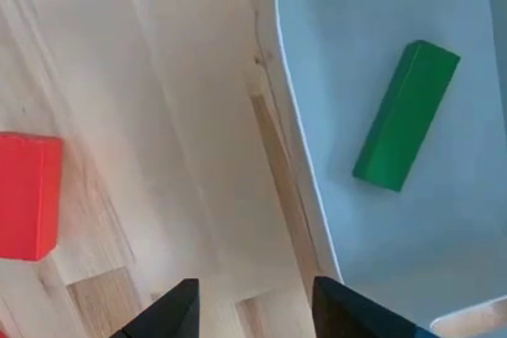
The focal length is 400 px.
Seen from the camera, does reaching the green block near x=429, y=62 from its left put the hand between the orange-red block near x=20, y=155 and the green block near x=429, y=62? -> yes
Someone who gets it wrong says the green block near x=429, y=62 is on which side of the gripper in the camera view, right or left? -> left
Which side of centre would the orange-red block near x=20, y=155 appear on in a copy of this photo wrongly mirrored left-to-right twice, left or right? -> left
